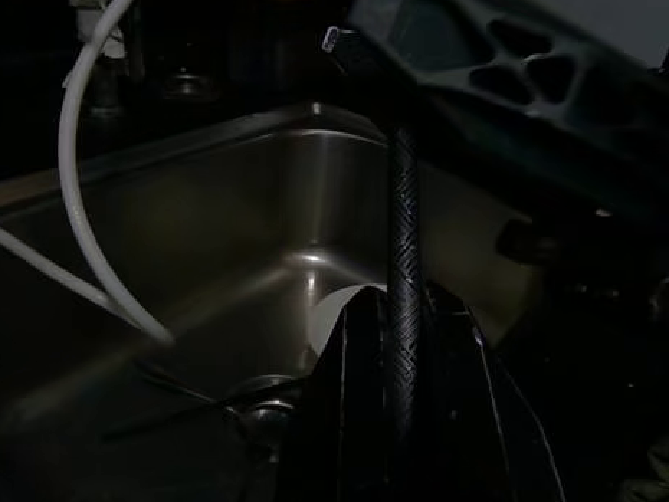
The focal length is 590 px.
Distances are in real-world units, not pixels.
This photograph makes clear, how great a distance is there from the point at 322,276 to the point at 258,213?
0.116 m

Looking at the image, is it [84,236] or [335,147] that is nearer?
[84,236]

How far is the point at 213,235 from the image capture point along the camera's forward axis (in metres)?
0.593

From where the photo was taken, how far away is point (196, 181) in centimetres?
55.5

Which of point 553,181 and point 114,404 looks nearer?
point 553,181

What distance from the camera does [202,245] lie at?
0.587m

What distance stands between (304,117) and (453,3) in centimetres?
56.9

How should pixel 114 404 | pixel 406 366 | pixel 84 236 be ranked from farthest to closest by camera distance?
pixel 114 404 > pixel 84 236 > pixel 406 366

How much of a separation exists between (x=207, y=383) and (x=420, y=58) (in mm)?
527

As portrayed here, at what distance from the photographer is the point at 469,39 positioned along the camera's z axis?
0.287ft

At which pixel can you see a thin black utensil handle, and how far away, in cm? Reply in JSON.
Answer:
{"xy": [404, 225], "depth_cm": 9.3}

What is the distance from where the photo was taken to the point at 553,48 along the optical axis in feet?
0.288

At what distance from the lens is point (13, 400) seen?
0.486 m

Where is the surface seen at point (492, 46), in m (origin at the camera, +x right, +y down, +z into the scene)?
(0.024, -0.031, 0.087)

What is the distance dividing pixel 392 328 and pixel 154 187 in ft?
1.525

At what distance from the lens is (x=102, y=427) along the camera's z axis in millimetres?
512

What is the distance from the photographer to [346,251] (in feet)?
2.236

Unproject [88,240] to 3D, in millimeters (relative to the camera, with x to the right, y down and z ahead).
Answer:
(-161, -7, 386)
